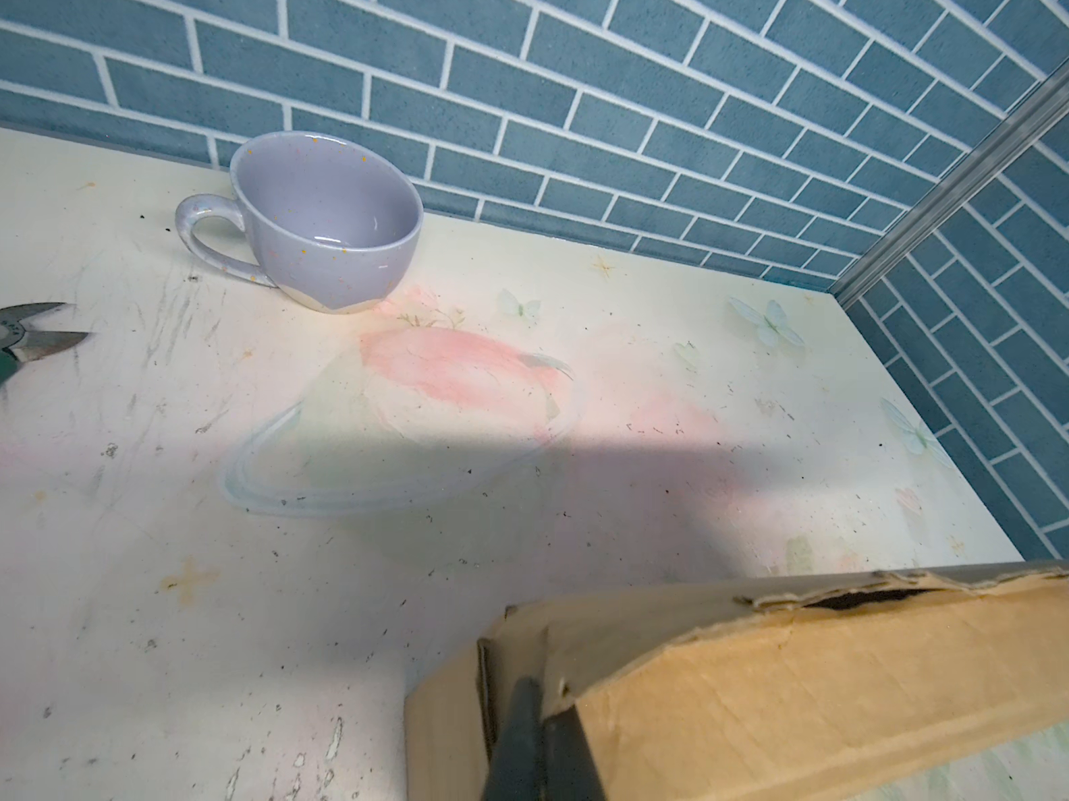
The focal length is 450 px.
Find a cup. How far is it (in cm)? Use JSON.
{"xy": [327, 209], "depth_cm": 35.5}
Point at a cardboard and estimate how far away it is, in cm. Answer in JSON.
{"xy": [800, 687], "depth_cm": 12.1}
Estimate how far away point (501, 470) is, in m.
0.34
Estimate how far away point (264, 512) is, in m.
0.27
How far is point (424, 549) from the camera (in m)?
0.29
